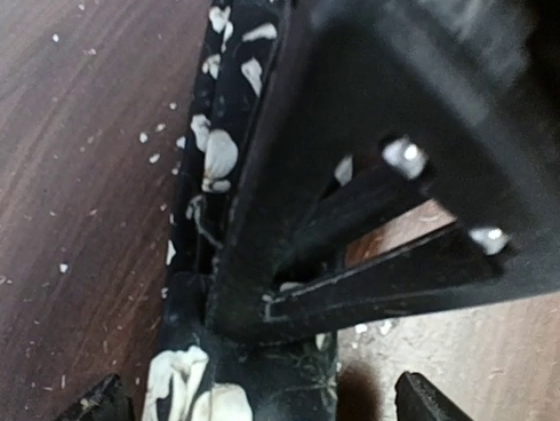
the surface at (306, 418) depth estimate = 8 cm
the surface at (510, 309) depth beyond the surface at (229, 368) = 4 cm
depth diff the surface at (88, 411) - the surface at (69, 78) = -7 cm
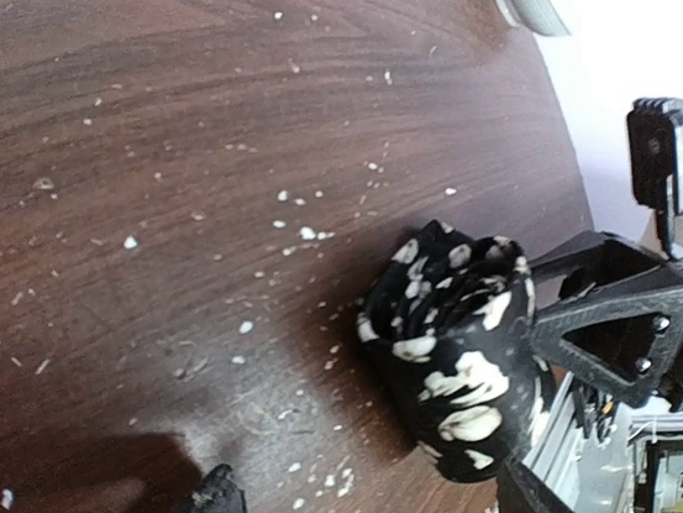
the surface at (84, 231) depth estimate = 9 cm
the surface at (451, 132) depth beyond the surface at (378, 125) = 5 cm
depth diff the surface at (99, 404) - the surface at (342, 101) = -8 cm
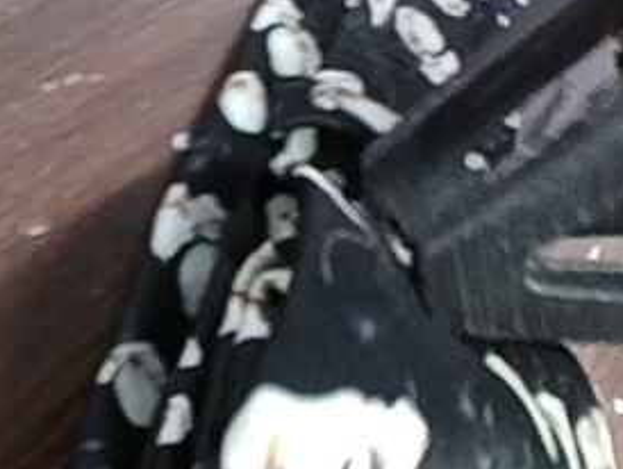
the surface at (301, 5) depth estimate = 16 cm
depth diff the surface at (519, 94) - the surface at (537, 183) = 3 cm
